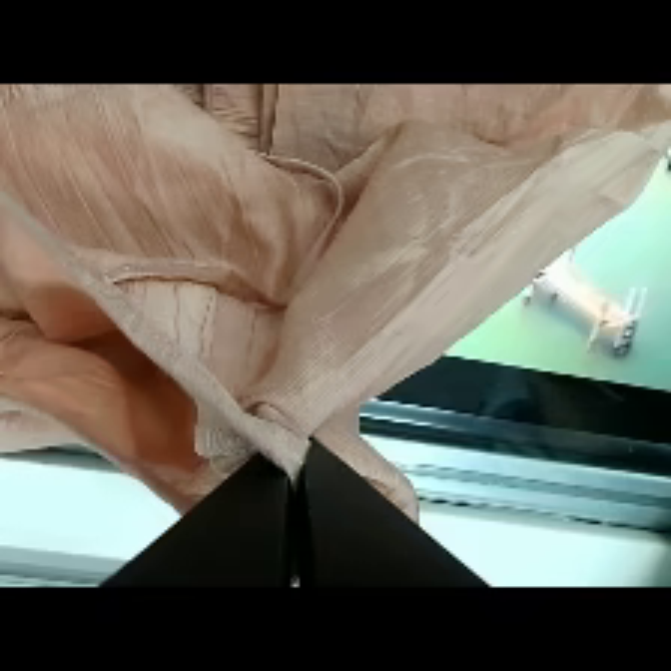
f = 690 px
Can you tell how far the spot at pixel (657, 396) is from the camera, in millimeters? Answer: 427mm
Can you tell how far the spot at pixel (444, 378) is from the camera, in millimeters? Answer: 419mm
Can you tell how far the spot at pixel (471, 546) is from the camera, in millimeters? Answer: 442mm
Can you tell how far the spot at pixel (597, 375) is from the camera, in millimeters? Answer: 422mm
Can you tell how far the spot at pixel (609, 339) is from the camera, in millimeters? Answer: 417mm
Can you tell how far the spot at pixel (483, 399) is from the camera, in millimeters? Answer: 424mm
